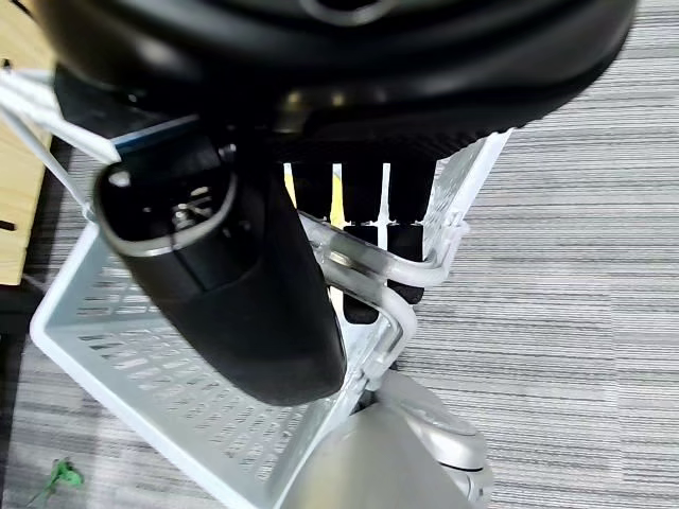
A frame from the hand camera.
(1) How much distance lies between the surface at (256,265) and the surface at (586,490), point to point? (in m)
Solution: Close to 0.690 m.
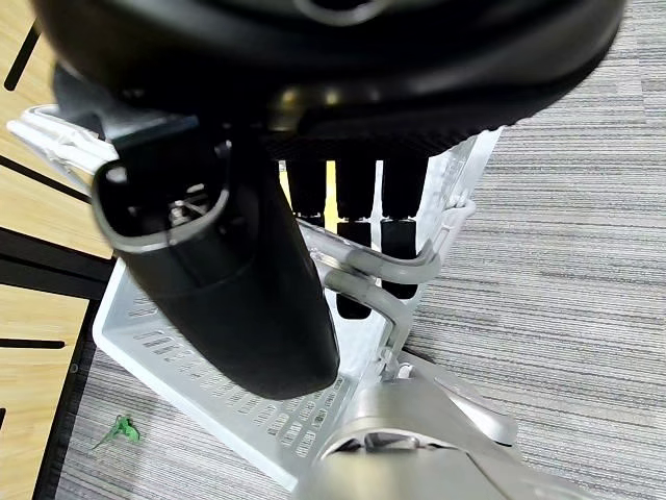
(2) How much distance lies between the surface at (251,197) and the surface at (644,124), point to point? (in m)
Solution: Close to 0.851 m.
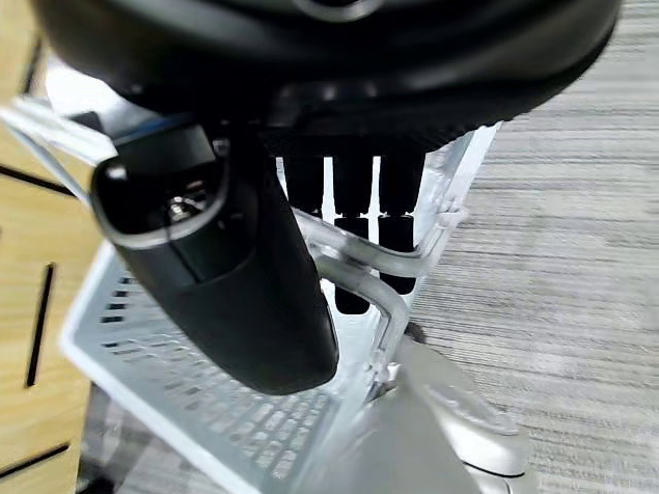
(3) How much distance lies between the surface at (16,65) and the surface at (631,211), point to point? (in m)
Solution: Close to 0.955 m.
